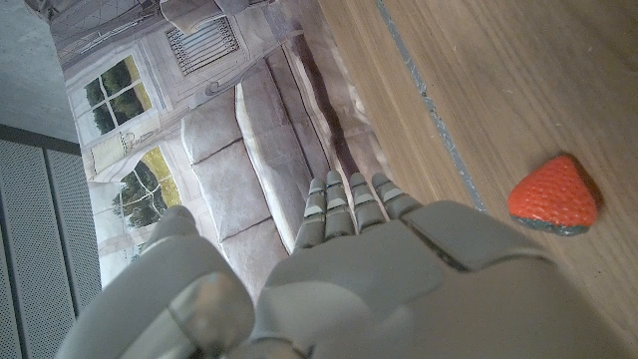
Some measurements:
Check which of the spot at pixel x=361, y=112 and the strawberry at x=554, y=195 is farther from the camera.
spot at pixel x=361, y=112
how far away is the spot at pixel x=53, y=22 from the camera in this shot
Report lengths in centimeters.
72.1
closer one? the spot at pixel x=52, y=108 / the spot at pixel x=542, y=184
spot at pixel x=542, y=184
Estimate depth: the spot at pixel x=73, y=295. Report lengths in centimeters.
110.2
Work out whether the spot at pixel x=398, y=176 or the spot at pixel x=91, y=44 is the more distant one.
spot at pixel x=91, y=44
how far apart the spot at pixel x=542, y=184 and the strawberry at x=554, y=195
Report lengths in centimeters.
0.9
